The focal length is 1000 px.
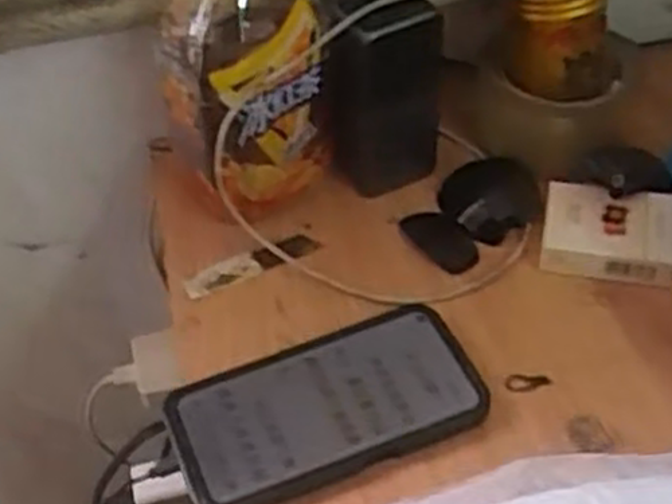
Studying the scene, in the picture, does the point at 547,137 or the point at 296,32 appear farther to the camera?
the point at 547,137

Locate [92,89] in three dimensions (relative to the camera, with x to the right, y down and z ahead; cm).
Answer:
(-16.3, -10.9, 65.0)

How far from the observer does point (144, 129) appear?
0.692 m

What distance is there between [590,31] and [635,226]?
122mm

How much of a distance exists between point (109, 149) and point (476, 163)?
0.851ft

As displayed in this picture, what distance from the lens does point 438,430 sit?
535 mm

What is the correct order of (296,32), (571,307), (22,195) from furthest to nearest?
1. (22,195)
2. (571,307)
3. (296,32)

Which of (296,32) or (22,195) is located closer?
(296,32)

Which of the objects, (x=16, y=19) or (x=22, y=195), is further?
(x=22, y=195)

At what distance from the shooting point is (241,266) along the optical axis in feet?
2.045

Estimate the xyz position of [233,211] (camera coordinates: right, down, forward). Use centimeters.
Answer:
(-6.4, -2.5, 61.5)

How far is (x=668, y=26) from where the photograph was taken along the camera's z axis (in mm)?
787

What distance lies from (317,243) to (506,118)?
0.142 meters

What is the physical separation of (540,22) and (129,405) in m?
0.363

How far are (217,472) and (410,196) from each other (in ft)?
0.763

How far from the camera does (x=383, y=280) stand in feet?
2.006

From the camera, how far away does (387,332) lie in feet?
1.882

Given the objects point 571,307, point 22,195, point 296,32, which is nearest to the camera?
point 296,32

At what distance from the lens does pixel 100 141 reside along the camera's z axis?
701mm

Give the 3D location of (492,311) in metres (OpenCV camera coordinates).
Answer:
(0.092, 0.035, 0.606)

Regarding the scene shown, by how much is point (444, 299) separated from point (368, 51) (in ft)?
0.499

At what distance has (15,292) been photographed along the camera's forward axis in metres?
0.811

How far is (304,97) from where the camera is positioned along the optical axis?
0.591m
